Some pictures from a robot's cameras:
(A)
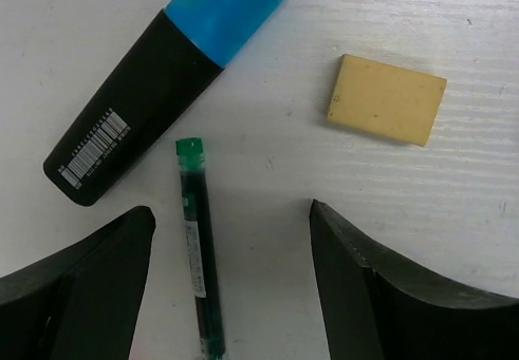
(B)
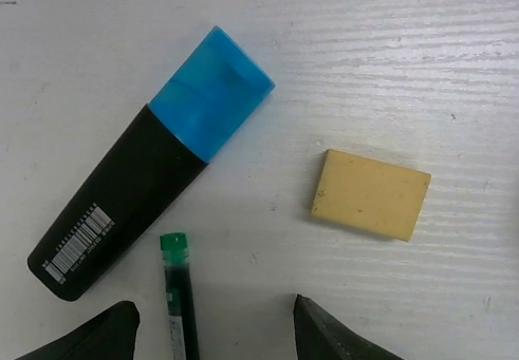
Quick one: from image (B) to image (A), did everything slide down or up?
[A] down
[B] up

B

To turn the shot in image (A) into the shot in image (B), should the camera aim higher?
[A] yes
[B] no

A

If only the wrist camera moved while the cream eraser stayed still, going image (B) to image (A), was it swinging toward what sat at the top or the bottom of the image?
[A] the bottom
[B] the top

A

